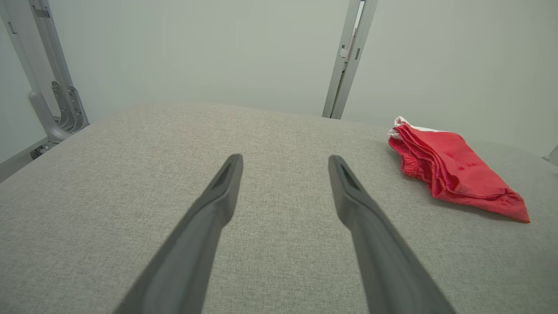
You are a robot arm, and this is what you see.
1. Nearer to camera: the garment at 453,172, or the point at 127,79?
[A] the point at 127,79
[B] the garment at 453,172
[B]
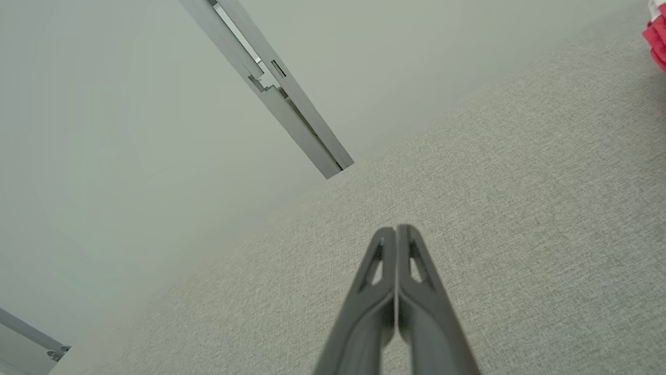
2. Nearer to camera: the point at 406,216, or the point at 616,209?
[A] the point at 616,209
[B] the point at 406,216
[A]
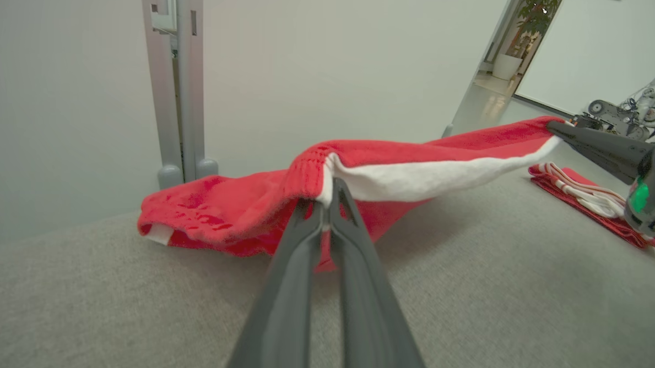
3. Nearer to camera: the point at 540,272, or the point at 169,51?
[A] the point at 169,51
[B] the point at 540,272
[B]
